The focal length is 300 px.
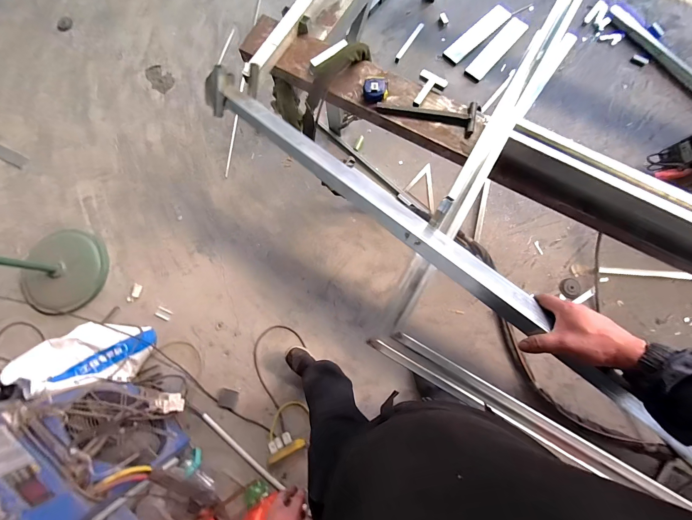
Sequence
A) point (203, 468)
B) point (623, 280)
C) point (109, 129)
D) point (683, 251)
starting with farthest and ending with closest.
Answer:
1. point (109, 129)
2. point (623, 280)
3. point (203, 468)
4. point (683, 251)

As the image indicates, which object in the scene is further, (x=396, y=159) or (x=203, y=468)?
(x=396, y=159)

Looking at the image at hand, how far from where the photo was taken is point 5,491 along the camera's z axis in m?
0.683

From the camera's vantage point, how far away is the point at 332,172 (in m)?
0.596

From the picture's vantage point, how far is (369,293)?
139.4 centimetres

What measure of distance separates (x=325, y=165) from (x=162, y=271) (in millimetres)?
1237

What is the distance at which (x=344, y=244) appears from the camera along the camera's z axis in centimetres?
149.0

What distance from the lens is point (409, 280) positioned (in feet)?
2.233

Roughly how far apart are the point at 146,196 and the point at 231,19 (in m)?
1.122

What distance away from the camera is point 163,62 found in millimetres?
1710

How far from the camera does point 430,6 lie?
1.692m

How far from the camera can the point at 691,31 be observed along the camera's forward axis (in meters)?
1.693

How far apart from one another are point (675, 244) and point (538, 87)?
3.939ft

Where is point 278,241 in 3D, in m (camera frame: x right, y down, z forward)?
(-0.331, -0.090, 1.466)

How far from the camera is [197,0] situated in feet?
5.891

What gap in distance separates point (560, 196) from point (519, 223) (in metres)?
0.732

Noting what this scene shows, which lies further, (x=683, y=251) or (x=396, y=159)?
(x=396, y=159)

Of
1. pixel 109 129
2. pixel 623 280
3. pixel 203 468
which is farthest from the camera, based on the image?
pixel 109 129

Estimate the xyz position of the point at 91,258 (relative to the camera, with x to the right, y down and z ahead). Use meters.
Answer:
(-1.203, -0.009, 1.419)

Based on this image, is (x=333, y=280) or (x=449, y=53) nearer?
(x=333, y=280)

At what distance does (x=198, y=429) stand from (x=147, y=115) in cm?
160.9

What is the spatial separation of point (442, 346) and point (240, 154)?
1374 mm

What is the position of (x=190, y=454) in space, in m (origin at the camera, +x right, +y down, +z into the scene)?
(-0.641, 0.800, 1.242)
